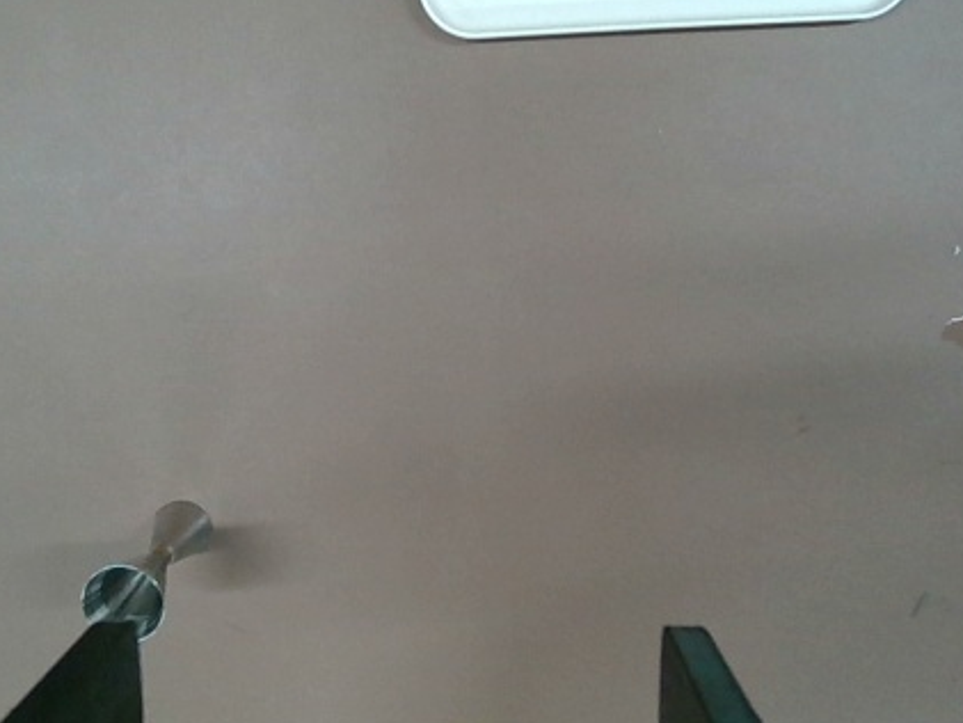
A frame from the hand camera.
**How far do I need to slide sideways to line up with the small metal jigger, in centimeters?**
left: 17.5

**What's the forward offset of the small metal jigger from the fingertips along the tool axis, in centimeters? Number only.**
36.9

